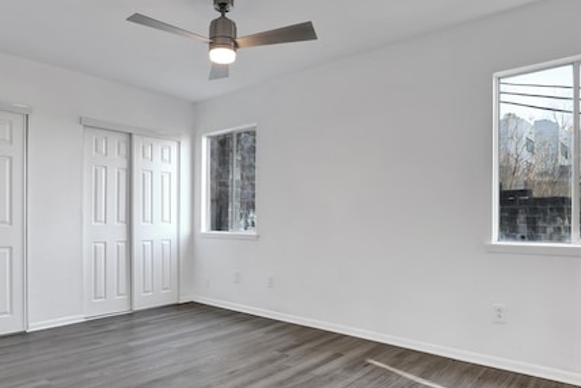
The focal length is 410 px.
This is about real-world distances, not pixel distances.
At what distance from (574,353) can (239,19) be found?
3.47m

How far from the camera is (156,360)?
317 cm

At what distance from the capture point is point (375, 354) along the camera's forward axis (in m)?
3.44

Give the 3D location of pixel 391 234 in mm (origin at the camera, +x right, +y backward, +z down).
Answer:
(916, -3832, 379)

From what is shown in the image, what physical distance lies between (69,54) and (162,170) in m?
1.73

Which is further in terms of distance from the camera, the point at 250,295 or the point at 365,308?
the point at 250,295

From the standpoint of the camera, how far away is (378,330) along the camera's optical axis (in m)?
3.84

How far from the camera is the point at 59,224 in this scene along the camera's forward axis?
422 centimetres

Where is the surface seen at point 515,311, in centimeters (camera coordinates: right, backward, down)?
(169, -317, 90)

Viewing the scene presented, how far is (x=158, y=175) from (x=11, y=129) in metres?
1.70

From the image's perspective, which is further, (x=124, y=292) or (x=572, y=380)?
(x=124, y=292)

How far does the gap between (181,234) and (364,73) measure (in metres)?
3.07

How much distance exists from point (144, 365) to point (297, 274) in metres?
1.93

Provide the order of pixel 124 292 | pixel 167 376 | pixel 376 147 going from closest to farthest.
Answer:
pixel 167 376, pixel 376 147, pixel 124 292

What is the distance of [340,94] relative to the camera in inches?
167

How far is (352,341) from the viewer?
12.5 feet

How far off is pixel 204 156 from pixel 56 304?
2.61 metres

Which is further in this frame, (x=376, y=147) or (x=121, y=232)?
(x=121, y=232)

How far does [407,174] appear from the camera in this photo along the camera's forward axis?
3783 millimetres

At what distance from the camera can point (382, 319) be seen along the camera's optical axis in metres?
3.82

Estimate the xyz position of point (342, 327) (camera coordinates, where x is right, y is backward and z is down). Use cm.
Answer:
(52, -406, 135)

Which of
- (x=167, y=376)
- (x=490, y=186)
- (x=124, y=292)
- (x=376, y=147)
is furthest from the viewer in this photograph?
(x=124, y=292)

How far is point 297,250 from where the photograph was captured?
177 inches
